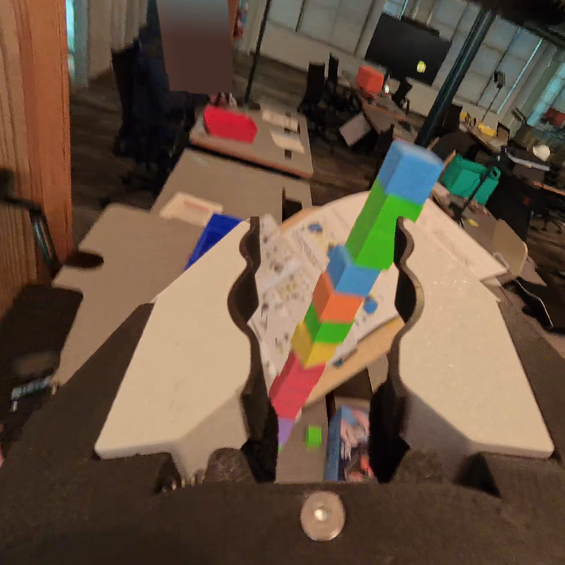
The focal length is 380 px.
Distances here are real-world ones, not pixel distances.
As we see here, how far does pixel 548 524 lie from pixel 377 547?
0.025 m

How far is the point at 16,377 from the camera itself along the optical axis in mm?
458

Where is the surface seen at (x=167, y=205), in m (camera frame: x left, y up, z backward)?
(0.493, 0.359, -1.725)

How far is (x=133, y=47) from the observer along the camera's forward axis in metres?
2.346

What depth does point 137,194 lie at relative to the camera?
3058 millimetres

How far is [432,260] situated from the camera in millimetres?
102

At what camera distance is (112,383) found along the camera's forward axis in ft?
0.253

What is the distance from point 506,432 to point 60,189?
1.209 m

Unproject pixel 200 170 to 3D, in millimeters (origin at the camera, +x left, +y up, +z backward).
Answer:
(426, 622, -2062)

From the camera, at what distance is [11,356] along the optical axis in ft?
2.223

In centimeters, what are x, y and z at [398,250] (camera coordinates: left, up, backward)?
(-4.0, 1.1, -12.2)

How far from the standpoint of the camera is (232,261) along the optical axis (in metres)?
0.108

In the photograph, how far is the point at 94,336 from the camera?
2.525 feet

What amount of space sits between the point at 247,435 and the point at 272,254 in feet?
2.090

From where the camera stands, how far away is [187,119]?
7.909 feet
